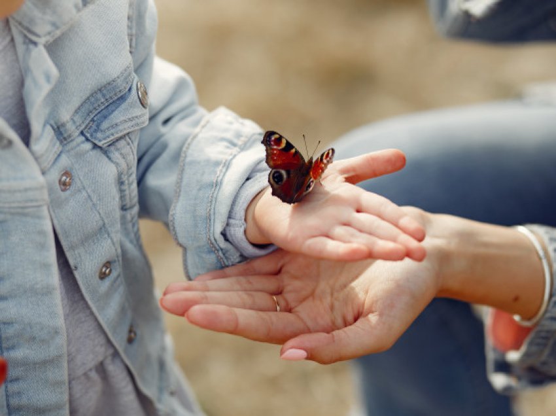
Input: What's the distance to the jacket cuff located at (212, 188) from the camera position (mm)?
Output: 608 millimeters.
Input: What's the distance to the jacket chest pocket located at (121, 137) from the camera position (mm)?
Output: 577 millimeters.
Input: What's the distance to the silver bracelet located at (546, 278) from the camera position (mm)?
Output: 647 millimeters.
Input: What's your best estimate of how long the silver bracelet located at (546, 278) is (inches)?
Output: 2.6 inches.
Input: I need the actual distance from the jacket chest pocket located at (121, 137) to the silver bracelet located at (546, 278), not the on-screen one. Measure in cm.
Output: 29.8 centimeters.
